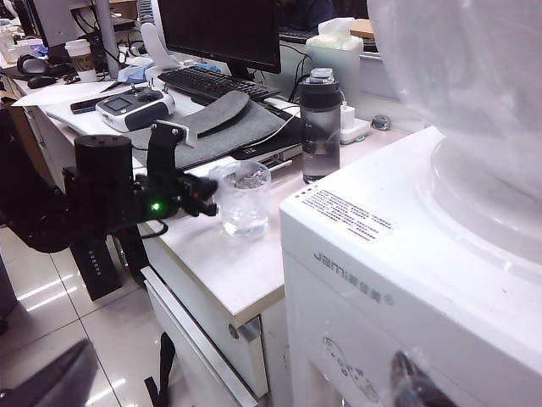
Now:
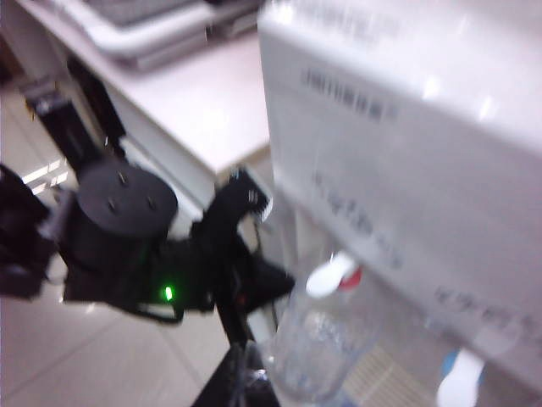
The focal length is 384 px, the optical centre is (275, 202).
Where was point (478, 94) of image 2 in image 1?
[456, 298]
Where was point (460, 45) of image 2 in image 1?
[440, 249]
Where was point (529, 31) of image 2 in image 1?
[495, 242]
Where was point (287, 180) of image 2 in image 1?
[300, 335]
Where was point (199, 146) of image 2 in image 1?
[219, 287]
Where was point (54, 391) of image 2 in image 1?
out of view
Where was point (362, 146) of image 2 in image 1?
[365, 321]
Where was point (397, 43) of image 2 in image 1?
[390, 243]
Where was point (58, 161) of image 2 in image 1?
[76, 278]
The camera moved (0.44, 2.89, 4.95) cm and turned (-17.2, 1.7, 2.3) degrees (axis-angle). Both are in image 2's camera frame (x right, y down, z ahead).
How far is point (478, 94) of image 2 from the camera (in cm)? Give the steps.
Same point in image 1: (456, 298)
Lens distortion: small
With the camera's turn undone = (456, 298) rotated by (17.2, -1.7, -2.3) degrees = (439, 174)
Disparity in y = 174 - 94 = 80 px
Pixels from centre = 174 - 202 = -28 px
Depth = (focal length * move down - pixels from centre * move ahead) / disparity = (384 * 2.89 - (-28) * 4.95) / 80 = (1109.76 - (-138.6)) / 80 = 1248.36 / 80 = 15.6 cm
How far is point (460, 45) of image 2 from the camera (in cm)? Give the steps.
Same point in image 1: (440, 249)
Lens distortion: small
With the camera's turn undone = (440, 249) rotated by (17.2, -1.7, -2.3) degrees = (428, 126)
Disparity in y = 126 - 45 = 81 px
Pixels from centre = 126 - 202 = -76 px
Depth = (focal length * move down - pixels from centre * move ahead) / disparity = (384 * 2.89 - (-76) * 4.95) / 81 = (1109.76 - (-376.2)) / 81 = 1485.96 / 81 = 18.3 cm
